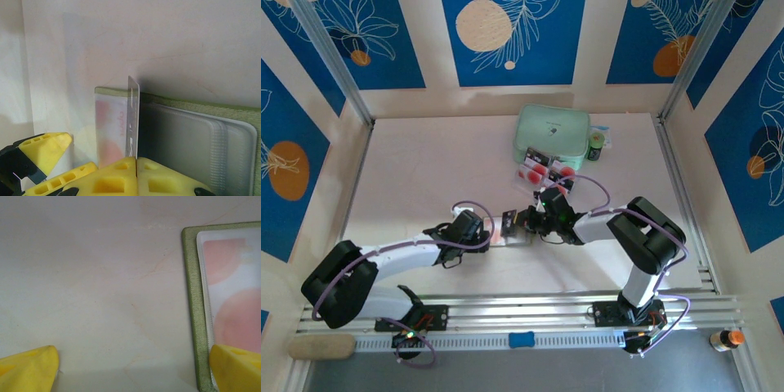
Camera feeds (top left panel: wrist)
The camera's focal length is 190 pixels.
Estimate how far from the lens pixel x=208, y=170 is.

9.4 centimeters

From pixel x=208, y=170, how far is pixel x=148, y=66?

7.1 centimeters

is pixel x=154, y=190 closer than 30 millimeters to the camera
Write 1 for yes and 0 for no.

0

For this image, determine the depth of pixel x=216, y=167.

9.1 centimeters

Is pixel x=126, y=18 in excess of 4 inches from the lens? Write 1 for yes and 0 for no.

1

